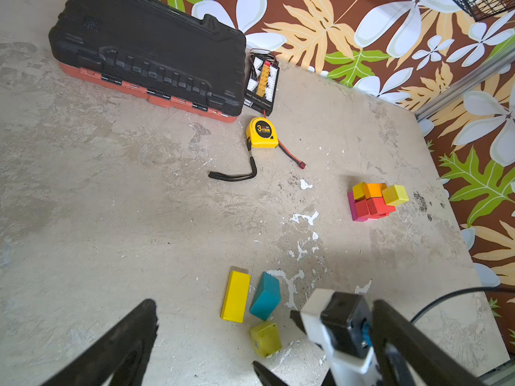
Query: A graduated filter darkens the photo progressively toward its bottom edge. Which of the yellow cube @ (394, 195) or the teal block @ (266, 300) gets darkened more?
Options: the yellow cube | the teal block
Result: the teal block
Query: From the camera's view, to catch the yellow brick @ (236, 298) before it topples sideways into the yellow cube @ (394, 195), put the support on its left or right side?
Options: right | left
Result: right
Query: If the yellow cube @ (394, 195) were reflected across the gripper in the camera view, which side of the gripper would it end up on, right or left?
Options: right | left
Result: left
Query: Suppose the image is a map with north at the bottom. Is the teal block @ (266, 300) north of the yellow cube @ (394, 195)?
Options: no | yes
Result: yes
